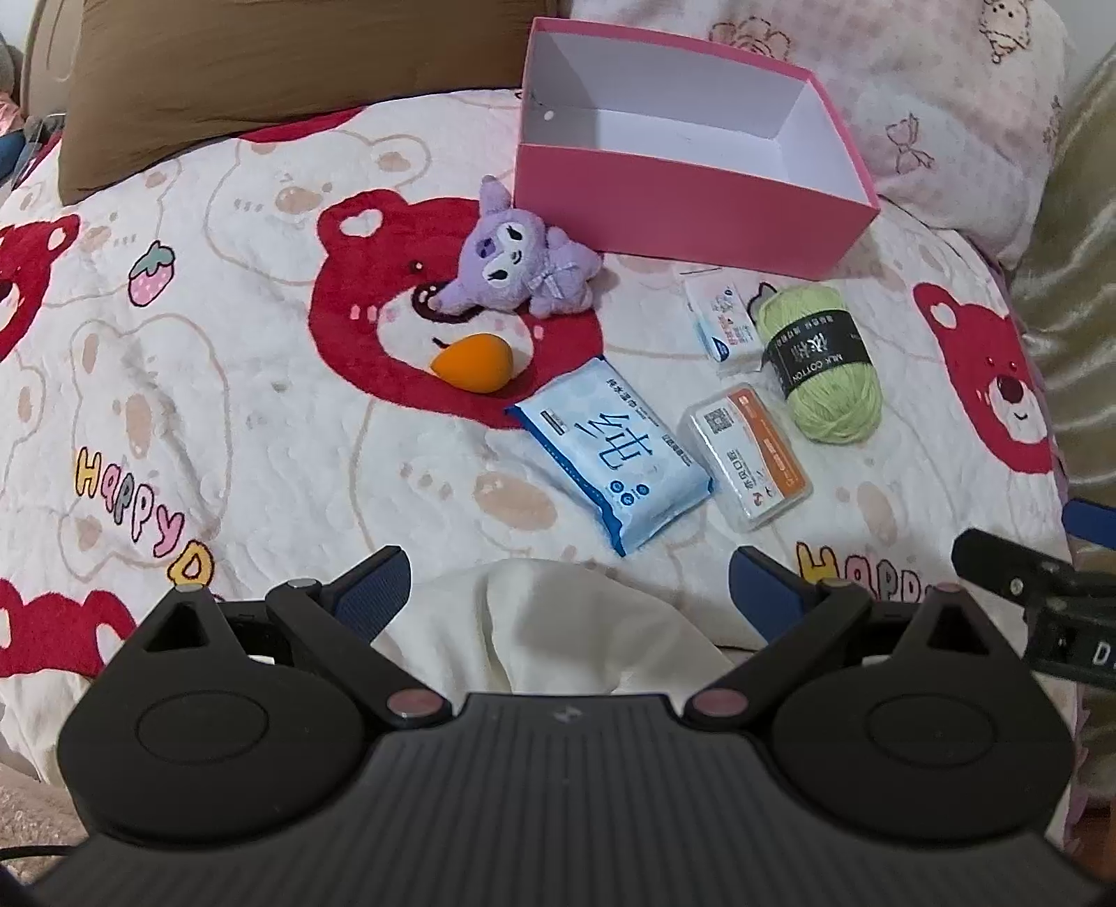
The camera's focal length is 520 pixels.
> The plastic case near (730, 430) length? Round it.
9 cm
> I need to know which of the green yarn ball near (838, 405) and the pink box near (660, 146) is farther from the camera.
The pink box
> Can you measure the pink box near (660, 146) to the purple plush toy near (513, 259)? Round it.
24 cm
